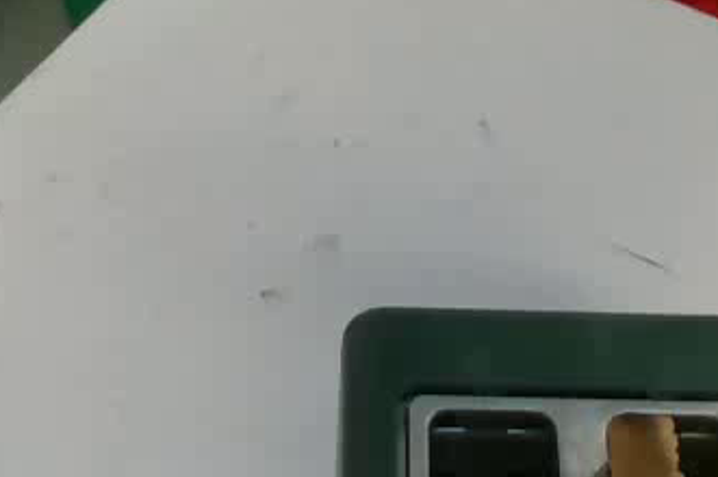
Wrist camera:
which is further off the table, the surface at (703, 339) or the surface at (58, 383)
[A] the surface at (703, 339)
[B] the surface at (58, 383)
[A]
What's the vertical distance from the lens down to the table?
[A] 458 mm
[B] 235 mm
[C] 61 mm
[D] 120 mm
[A]
